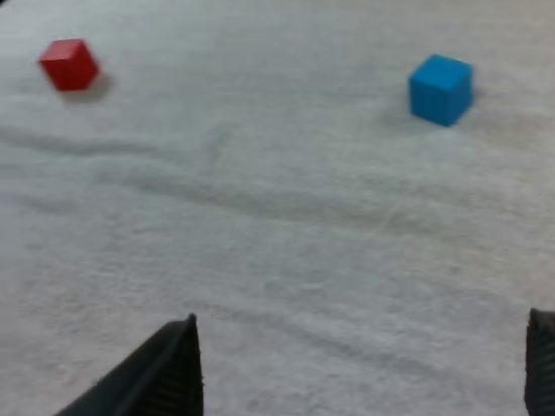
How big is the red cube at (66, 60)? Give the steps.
Physical span: about 5.8 cm
Edges: (55, 41), (82, 89)
Span in pixels = sqrt((82 - 55)^2 + (89 - 41)^2) = 55 px
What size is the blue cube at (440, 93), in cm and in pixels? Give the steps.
Physical span: about 5.7 cm
Edges: (439, 123), (442, 56)
Span in pixels = sqrt((442 - 439)^2 + (123 - 56)^2) = 67 px
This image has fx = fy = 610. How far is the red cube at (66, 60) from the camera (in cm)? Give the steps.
Depth = focal length * physical span / span in pixels = 610 * 5.8 / 55 = 64.3 cm
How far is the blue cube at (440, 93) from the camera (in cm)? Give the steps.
Depth = focal length * physical span / span in pixels = 610 * 5.7 / 67 = 51.9 cm
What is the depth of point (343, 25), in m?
0.666
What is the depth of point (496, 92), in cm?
54.1
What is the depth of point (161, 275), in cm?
45.4
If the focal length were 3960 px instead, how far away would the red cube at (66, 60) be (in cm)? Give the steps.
Depth = focal length * physical span / span in pixels = 3960 * 5.8 / 55 = 417.6 cm
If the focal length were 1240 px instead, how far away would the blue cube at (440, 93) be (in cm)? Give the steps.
Depth = focal length * physical span / span in pixels = 1240 * 5.7 / 67 = 105.5 cm
